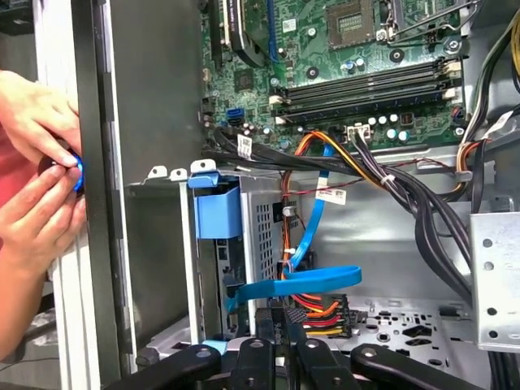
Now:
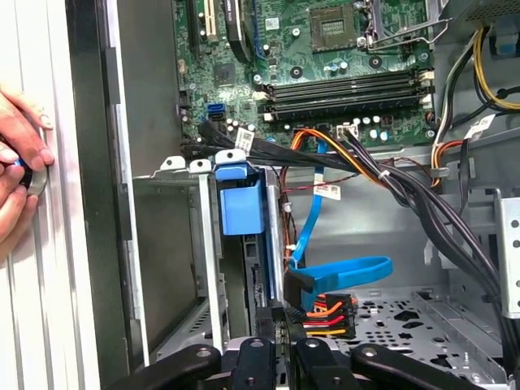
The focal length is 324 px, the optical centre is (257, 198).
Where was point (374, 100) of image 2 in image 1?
[389, 98]
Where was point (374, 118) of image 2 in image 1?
[392, 117]
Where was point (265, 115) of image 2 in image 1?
[276, 119]
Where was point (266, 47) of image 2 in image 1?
[280, 50]
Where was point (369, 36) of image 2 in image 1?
[389, 28]
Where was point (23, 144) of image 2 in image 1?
hidden
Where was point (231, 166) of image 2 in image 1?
[202, 175]
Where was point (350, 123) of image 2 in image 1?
[363, 123]
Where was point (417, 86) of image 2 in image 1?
[442, 79]
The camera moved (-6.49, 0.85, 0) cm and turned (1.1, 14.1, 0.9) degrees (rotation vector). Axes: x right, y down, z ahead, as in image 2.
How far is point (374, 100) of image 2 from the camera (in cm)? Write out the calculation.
Same point in image 1: (389, 98)
Lens distortion: small
Corrected for the turn = (389, 98) rotated by (-1.1, -14.1, -0.9) degrees = (301, 110)
Disparity in x = 301 - 374 = -73 px
Pixels from centre = 301 - 257 = 44 px
Depth = (focal length × move right - pixels from centre × move ahead) / disparity = (324 × (-6.49) - 44 × 0) / (-73) = (-2102.76 - 0) / (-73) = -2102.76 / (-73) = 28.8 cm
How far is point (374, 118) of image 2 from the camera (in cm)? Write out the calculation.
Same point in image 1: (392, 117)
Lens distortion: small
Corrected for the turn = (392, 117) rotated by (-1.1, -14.1, -0.9) degrees = (304, 127)
Disparity in x = 304 - 374 = -70 px
Pixels from centre = 304 - 257 = 47 px
Depth = (focal length × move right - pixels from centre × move ahead) / disparity = (324 × (-6.49) - 47 × 0) / (-70) = (-2102.76 - 0) / (-70) = -2102.76 / (-70) = 30.0 cm
